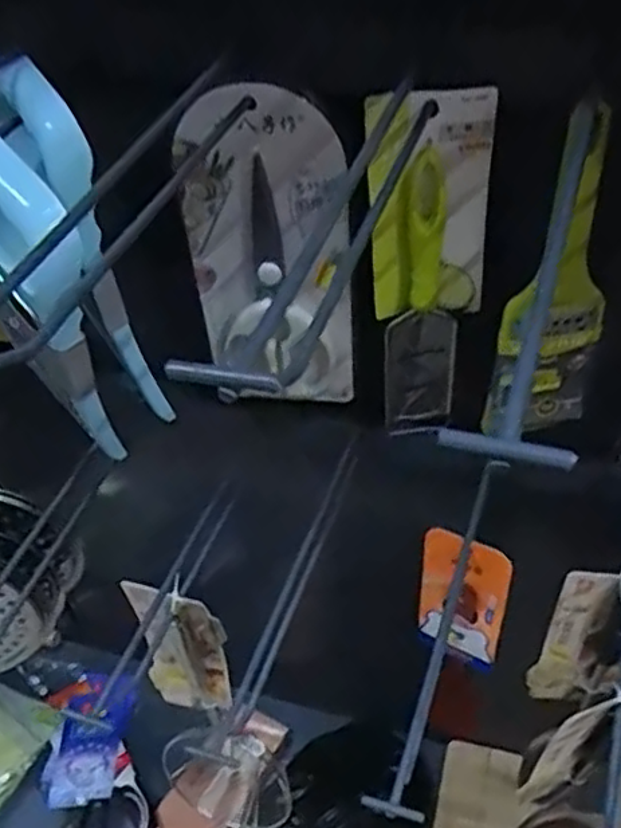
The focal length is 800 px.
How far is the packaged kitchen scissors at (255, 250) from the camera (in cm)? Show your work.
Edges: (265, 83), (283, 398)
Real size across the view ≈ 23.0 cm
Size in pixels = √((283 − 265)² + (398 − 83)²) = 316 px
Depth = focal length × real size ÷ size in pixels = 800 × 23.0 ÷ 316 = 58.2 cm
